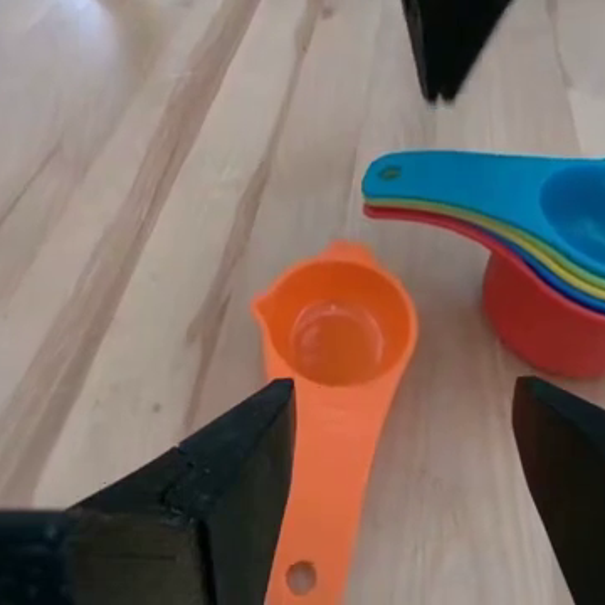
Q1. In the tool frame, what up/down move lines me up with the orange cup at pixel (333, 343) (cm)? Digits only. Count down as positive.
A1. 4.1

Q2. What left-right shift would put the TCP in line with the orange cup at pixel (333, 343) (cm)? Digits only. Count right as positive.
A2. -1.8

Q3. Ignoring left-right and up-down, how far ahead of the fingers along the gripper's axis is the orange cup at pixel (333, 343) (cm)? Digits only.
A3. 11.6

